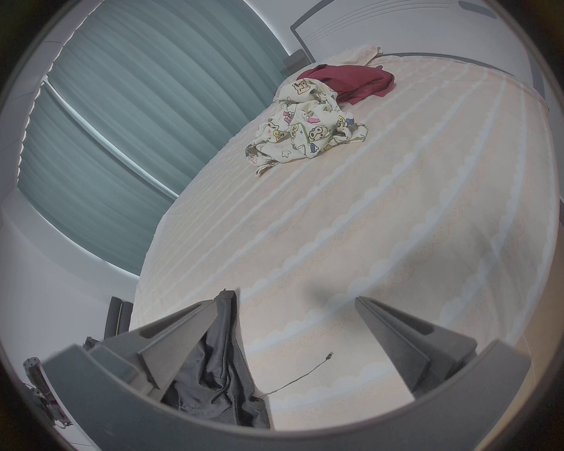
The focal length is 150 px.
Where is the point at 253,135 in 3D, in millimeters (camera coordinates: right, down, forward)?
(-140, -454, 686)

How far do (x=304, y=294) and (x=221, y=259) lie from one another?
0.199 metres

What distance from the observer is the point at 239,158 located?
595 millimetres

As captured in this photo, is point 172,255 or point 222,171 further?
point 222,171

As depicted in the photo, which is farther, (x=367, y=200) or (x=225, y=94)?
(x=225, y=94)

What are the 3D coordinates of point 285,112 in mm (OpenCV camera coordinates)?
(12, -291, 333)

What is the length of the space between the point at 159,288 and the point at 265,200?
0.529m

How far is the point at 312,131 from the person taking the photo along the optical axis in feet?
0.863

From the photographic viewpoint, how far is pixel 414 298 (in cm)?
10.1

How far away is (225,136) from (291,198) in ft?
4.598

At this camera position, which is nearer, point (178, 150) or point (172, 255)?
point (172, 255)

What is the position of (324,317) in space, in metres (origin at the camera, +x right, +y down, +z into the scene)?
(0.046, 0.096, 0.142)

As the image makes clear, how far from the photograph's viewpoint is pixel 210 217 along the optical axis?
0.444 meters

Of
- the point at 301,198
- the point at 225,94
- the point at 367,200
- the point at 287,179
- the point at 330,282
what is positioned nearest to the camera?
the point at 330,282

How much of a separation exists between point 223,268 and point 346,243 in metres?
0.229

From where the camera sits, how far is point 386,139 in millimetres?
205

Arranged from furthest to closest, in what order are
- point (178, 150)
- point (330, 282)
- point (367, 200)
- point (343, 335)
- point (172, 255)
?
1. point (178, 150)
2. point (172, 255)
3. point (367, 200)
4. point (330, 282)
5. point (343, 335)

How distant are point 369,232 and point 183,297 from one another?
41.9cm

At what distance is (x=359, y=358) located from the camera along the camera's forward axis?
0.331ft

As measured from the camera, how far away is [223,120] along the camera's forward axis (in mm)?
1175

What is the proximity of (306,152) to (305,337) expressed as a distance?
30.4 cm

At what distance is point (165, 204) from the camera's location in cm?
140.6

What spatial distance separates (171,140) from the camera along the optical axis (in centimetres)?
108.6
